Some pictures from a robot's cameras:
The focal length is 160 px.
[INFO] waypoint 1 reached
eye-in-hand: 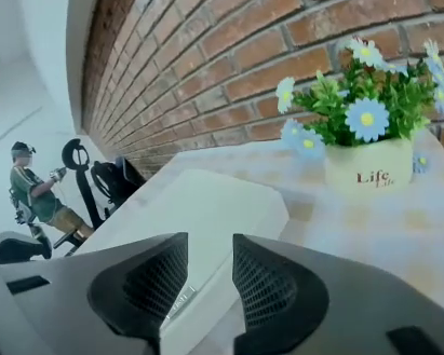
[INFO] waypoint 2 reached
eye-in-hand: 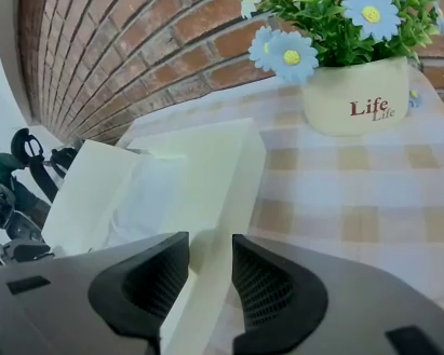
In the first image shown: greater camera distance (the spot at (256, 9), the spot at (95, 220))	spot at (95, 220)
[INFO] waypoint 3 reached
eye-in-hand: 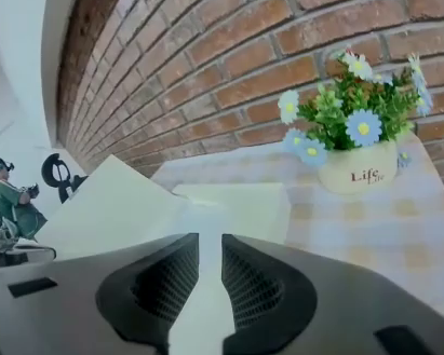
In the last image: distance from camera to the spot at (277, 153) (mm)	374
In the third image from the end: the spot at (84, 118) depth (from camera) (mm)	1500
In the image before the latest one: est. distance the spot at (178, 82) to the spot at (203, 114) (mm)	119
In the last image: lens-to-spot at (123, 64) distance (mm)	389
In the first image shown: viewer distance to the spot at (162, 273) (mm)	86
